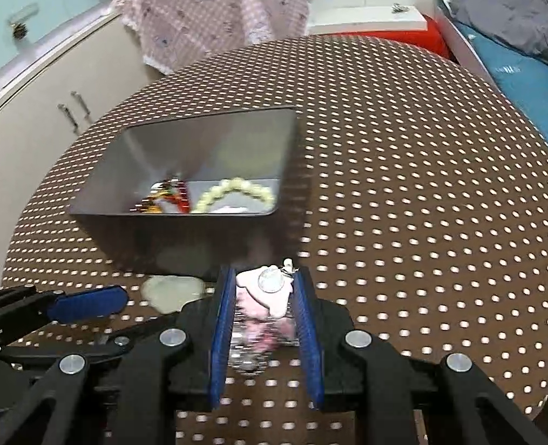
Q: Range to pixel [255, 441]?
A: 14.4 cm.
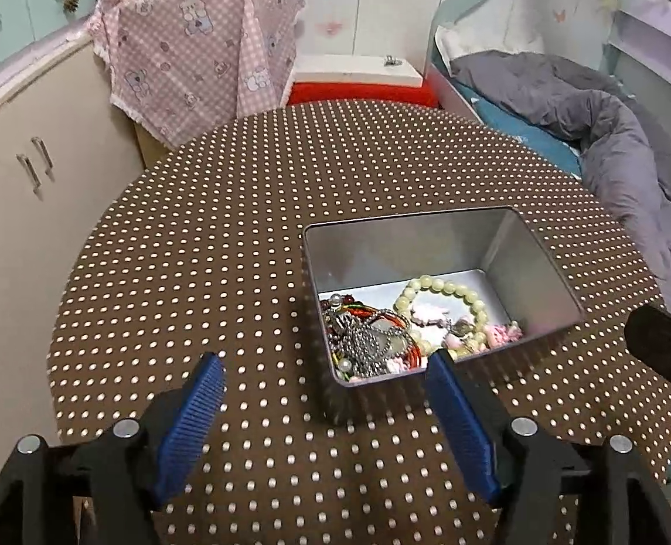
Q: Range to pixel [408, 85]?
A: 134.5 cm.
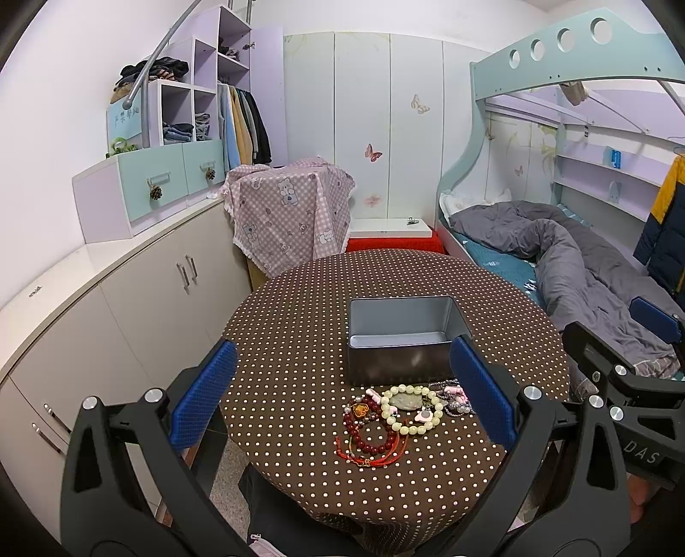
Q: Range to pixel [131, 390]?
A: 50.0 cm.
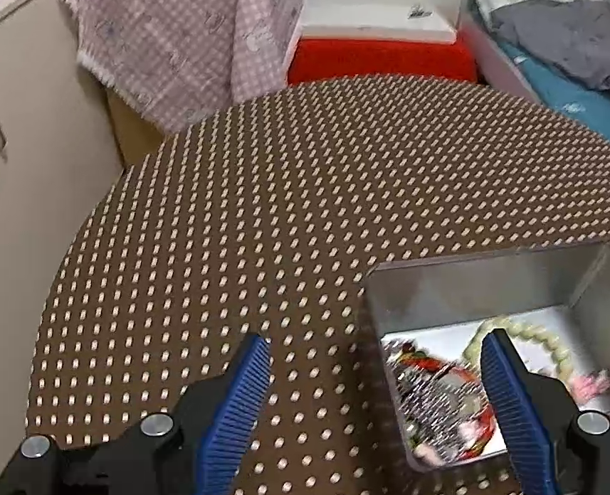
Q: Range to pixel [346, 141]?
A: 36.3 cm.
